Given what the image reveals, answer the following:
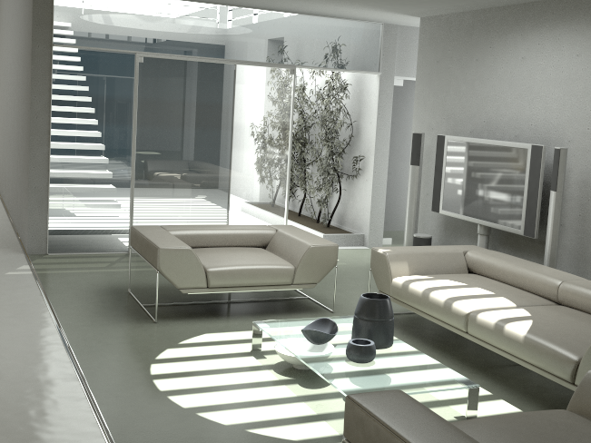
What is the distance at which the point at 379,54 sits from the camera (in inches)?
372

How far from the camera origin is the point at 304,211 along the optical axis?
1157 cm

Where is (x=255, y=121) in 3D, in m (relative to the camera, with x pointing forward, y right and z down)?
(8.94, -0.44, -1.12)

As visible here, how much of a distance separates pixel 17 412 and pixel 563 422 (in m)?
2.71

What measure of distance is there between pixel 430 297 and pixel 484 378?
725 mm

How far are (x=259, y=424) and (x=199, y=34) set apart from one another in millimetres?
5377

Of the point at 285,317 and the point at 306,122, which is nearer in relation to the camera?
the point at 285,317

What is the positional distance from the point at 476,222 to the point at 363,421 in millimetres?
4659

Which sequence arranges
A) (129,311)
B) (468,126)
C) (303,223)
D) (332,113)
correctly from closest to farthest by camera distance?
(129,311) → (468,126) → (332,113) → (303,223)

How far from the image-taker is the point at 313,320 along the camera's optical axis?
5183 mm

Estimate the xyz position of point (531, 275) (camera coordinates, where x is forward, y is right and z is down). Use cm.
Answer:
(577, 171, 39)

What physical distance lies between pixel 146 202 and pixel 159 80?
4.26 feet

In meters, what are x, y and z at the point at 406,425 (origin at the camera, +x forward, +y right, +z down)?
(2.83, 0.39, 0.71)

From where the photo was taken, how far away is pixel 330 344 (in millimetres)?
5042

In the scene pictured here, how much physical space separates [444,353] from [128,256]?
3995mm

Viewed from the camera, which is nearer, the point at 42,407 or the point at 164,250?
the point at 42,407

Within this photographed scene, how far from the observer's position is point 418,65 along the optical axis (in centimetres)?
869

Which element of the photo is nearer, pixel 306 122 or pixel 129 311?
pixel 129 311

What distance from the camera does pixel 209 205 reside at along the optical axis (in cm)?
889

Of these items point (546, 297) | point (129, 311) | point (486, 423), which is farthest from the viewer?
point (129, 311)

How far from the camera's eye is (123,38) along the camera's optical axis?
830cm

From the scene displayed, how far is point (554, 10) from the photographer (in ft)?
21.9

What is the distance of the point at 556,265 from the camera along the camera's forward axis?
20.6ft
